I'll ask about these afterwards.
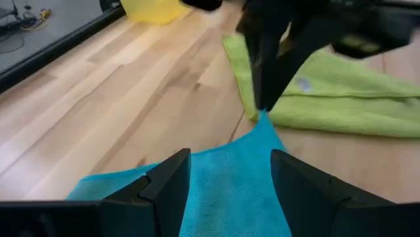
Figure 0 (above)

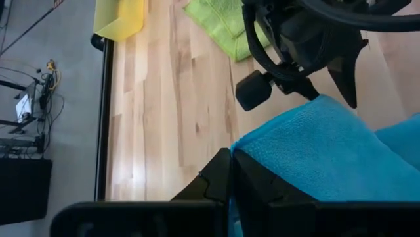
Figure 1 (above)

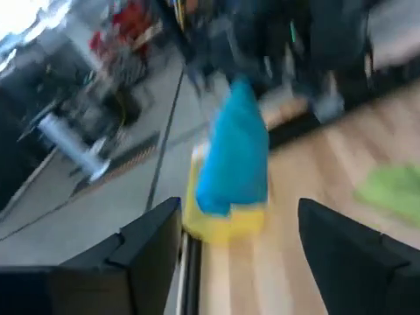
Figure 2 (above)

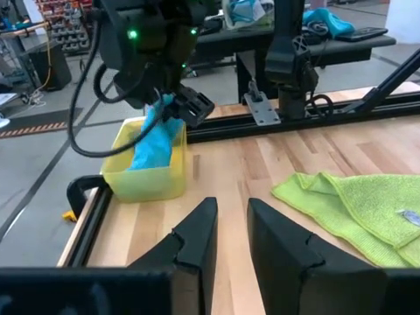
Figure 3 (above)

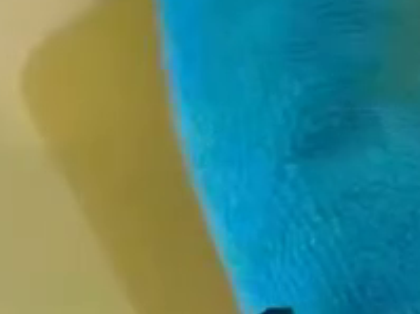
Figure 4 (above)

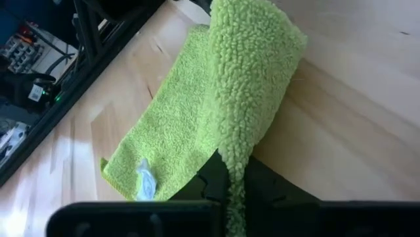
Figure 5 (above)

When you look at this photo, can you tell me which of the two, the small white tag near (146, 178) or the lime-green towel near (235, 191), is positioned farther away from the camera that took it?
the small white tag
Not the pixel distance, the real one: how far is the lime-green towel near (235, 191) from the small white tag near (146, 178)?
74 millimeters
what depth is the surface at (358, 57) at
109 millimeters
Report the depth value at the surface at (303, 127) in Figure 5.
112 millimeters
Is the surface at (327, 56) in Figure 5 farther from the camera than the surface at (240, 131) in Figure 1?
no
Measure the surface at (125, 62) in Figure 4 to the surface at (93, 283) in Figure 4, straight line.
73 millimeters
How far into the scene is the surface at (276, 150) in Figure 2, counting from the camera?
580 millimeters
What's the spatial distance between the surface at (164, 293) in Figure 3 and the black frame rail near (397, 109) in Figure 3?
689 millimeters
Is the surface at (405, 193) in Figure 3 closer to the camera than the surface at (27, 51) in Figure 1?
yes
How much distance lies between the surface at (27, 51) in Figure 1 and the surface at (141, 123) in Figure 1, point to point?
4029 millimeters
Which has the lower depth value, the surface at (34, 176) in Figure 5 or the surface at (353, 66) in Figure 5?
the surface at (353, 66) in Figure 5
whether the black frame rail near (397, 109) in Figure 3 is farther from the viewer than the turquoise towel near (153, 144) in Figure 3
yes
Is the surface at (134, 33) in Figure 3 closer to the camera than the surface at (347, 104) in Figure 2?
yes
